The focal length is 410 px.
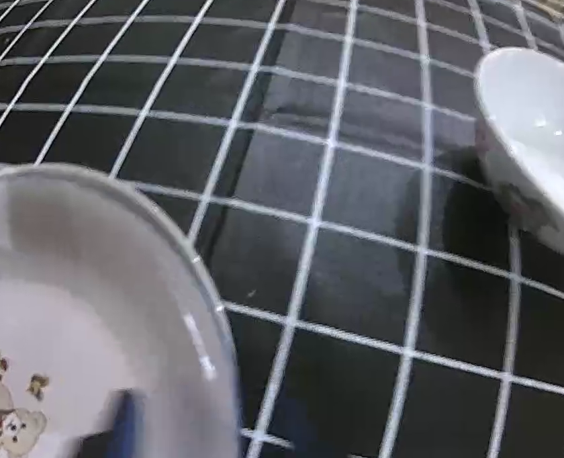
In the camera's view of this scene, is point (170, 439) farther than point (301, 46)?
No

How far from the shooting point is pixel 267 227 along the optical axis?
0.595ft

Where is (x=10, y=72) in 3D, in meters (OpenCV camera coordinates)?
(-0.188, -0.124, 0.237)

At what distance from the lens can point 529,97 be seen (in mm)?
183

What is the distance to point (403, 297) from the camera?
16.9 cm

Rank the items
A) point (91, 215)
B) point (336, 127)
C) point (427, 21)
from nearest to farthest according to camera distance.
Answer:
point (91, 215)
point (336, 127)
point (427, 21)

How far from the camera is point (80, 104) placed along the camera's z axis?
8.54 inches

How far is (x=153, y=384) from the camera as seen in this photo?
0.127 metres

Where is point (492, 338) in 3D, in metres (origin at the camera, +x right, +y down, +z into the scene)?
(0.096, 0.044, 0.163)

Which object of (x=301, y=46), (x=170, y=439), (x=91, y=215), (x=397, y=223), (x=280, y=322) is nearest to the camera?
(x=170, y=439)

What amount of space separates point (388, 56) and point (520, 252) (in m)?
0.142

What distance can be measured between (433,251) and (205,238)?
10.3cm

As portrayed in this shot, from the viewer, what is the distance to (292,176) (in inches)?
7.67

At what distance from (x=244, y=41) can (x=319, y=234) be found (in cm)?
14.2

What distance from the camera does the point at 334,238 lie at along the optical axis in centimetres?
18.0

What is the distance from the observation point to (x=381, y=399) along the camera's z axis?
0.491 feet

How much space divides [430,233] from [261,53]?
144mm

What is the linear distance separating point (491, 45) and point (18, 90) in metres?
0.339

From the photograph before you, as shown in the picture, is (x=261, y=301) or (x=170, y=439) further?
(x=261, y=301)

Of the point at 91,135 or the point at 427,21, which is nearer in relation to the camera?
the point at 91,135

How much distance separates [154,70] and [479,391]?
242 millimetres

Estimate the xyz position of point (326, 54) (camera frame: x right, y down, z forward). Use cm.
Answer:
(3.1, -10.9, 23.9)

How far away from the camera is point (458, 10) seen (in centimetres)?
28.3
